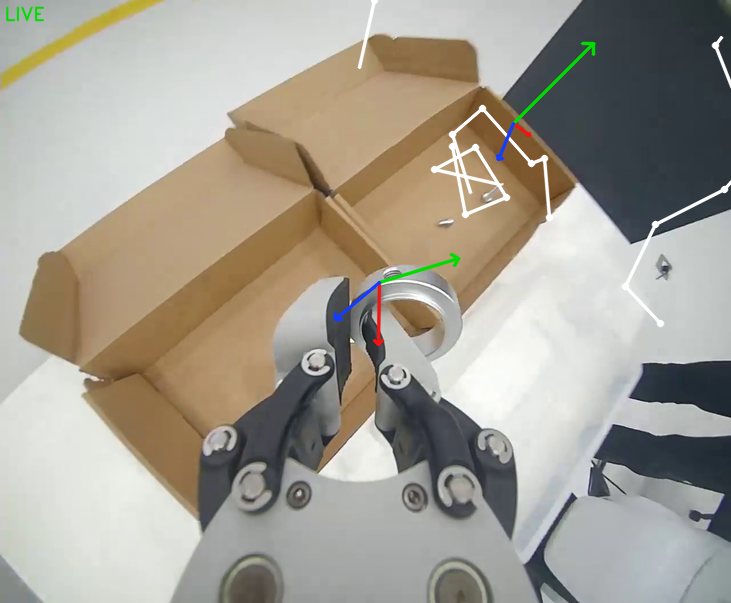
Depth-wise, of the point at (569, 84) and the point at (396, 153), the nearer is the point at (396, 153).
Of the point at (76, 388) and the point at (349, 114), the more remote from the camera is the point at (349, 114).
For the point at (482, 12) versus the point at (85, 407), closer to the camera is the point at (85, 407).
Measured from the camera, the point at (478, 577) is 1.9 inches away.
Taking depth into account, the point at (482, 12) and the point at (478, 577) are 100.2 inches apart.
